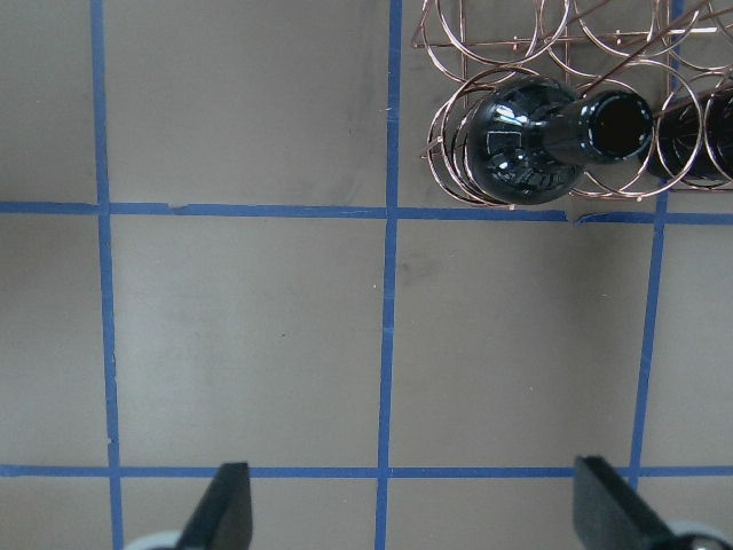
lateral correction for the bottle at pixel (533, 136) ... right 0.071 meters
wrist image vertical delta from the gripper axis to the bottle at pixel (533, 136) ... up 0.119 meters
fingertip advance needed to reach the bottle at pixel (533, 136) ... 0.121 meters
